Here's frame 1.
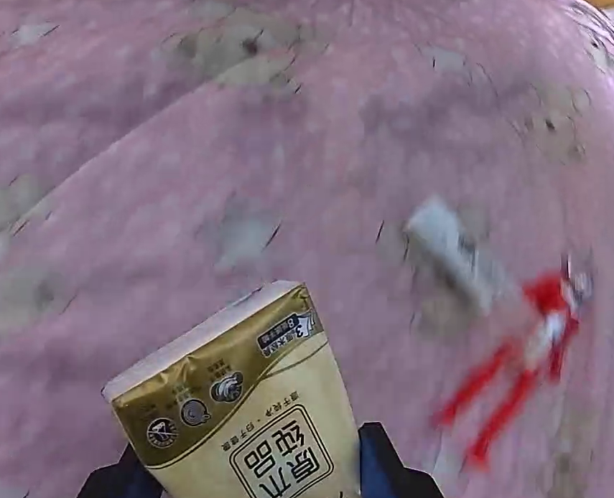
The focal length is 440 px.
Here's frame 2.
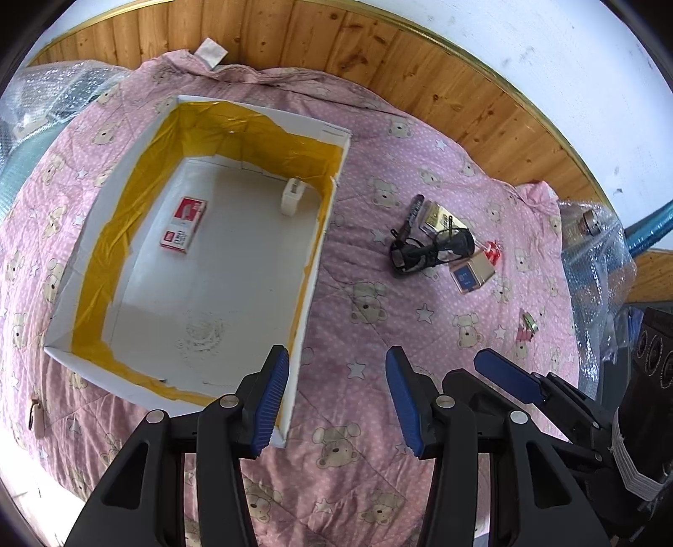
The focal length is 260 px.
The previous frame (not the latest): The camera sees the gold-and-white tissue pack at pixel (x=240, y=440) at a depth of 9 centimetres.
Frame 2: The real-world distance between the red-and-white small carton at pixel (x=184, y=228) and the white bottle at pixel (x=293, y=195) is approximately 14 centimetres.
